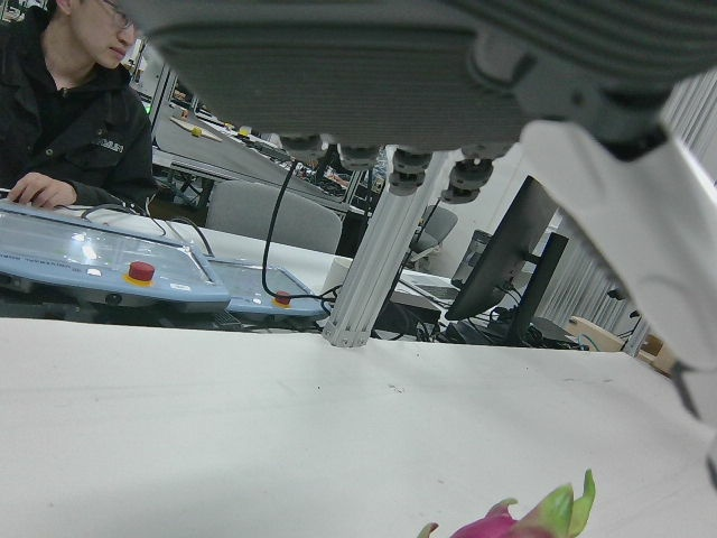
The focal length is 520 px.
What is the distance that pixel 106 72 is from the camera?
1238 mm

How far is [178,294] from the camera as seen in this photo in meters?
0.633

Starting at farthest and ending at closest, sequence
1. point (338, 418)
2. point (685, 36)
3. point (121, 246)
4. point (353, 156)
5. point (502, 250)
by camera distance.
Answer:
1. point (502, 250)
2. point (121, 246)
3. point (338, 418)
4. point (353, 156)
5. point (685, 36)

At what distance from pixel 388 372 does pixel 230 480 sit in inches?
13.34

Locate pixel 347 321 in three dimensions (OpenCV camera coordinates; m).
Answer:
(-0.017, 0.075, 0.714)

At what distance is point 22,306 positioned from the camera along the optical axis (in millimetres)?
537

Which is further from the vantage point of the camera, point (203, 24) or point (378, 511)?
point (378, 511)

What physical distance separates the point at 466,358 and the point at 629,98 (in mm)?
864

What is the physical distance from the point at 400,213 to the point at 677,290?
62.1 cm

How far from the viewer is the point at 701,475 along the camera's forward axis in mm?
818

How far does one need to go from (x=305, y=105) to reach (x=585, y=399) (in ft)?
3.242

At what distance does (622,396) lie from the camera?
107.4 centimetres

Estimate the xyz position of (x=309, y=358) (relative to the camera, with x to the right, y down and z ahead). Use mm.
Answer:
(-63, 115, 651)

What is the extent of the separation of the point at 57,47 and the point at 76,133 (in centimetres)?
18.7

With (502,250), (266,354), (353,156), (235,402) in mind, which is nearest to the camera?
(353,156)

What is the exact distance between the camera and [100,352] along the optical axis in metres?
0.483

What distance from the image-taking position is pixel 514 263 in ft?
3.971

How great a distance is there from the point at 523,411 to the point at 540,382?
0.181 m

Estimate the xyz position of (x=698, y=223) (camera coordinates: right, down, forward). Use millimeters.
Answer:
(51, -7, 78)

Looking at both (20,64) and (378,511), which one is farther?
(20,64)

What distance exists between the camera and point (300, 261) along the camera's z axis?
139.7 cm

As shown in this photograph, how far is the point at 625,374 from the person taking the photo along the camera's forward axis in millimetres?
1267

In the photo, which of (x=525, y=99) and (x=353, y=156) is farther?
(x=353, y=156)
